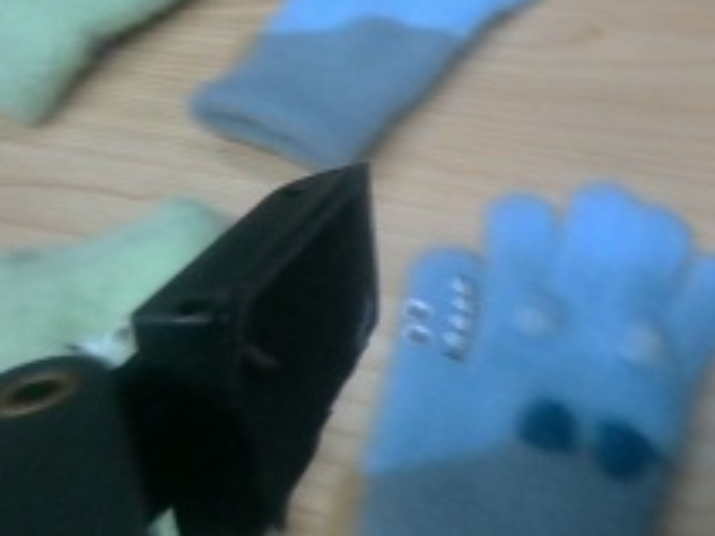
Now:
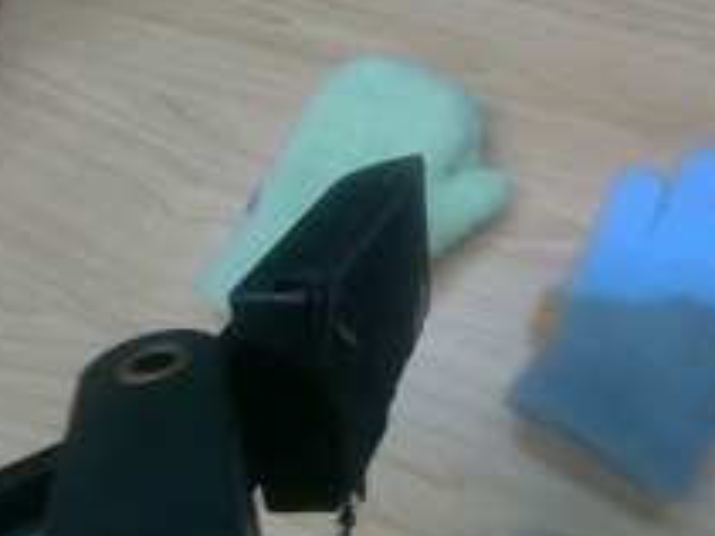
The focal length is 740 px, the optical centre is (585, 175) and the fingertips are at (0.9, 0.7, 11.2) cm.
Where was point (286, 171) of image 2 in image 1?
out of view
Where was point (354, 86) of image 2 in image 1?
out of view
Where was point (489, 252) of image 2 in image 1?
[194, 20]
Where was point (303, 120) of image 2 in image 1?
out of view
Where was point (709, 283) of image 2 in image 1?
[400, 6]
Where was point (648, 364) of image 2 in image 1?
[329, 68]
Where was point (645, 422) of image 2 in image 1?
[316, 105]
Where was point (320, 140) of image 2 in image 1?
out of view
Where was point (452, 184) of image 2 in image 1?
out of view
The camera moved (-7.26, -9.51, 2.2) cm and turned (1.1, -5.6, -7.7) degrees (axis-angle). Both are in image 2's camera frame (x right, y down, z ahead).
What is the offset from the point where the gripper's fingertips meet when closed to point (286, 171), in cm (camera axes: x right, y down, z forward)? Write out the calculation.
In image 1: out of view, so can't triangulate
Depth by eye ≈ 26.0 cm
Right of the camera = (x − centre x) × depth ÷ focal length = (286 − 585) × 26.0 ÷ 740 = -10.5 cm
Down from the camera = (y − centre y) × depth ÷ focal length = (171 − 175) × 26.0 ÷ 740 = -0.1 cm
From the fingertips = (right, down, depth) − fingertips = (-10.5, -0.1, 26.0) − (0.9, 0.7, 11.2) = (-11.4, -0.8, 14.8) cm
Between the fingers? no
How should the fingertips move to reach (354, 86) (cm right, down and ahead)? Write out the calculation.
In image 1: out of view, so can't triangulate
Depth by eye ≈ 27.9 cm
Right of the camera = (x − centre x) × depth ÷ focal length = (354 − 585) × 27.9 ÷ 740 = -8.7 cm
Down from the camera = (y − centre y) × depth ÷ focal length = (86 − 175) × 27.9 ÷ 740 = -3.4 cm
From the fingertips = (right, down, depth) − fingertips = (-8.7, -3.4, 27.9) − (0.9, 0.7, 11.2) = (-9.6, -4.1, 16.7) cm
Between the fingers? no
